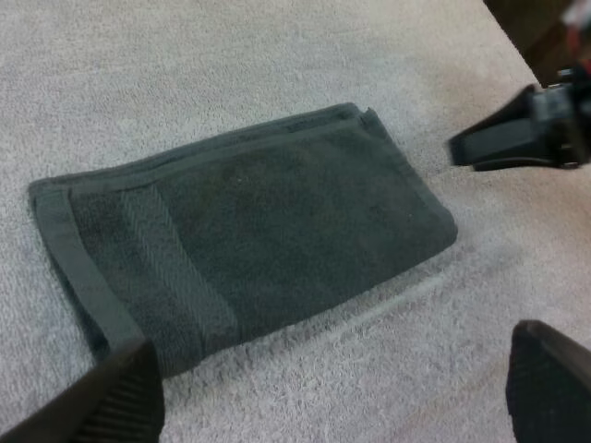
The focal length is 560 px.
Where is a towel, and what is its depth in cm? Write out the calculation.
Position in the image: (250, 232)
Endpoints: (208, 138), (290, 325)
Span in the image = sqrt((290 - 208)**2 + (325 - 138)**2) = 204 px
True span ~ 14.8 cm
Distance = focal length * true span / span in the image = 560 * 14.8 / 204 = 40.6 cm
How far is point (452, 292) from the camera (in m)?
0.459
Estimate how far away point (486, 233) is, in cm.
50.3
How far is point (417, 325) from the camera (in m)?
0.431
